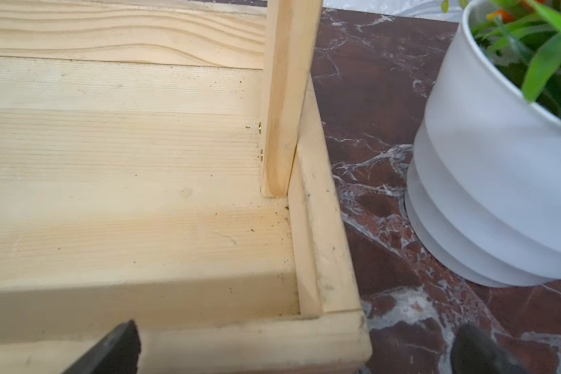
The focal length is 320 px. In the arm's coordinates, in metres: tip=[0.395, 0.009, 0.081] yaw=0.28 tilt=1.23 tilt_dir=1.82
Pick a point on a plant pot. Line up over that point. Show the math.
Plant pot: at (531, 206)
Where the gripper would land: (288, 356)
Offset right in the image ≈ 0.091 m
Offset up in the image ≈ 0.045 m
Image right, in the arm's axes = (cos(yaw), sin(yaw)) = (cos(0.28), sin(0.28)) = (0.961, 0.276)
Image up, in the arm's axes = (-sin(yaw), cos(yaw)) = (-0.276, 0.961)
Move = offset right · image right + offset up · image up = 0.091 · (0.961, 0.276) + 0.045 · (-0.276, 0.961) = (0.075, 0.068) m
New position = tip + move = (0.395, 0.009) + (0.075, 0.068) = (0.470, 0.077) m
Length of the move = √(0.075² + 0.068²) = 0.101 m
Lined up before the move (within 0.02 m)? 0.101 ≥ 0.02, so no
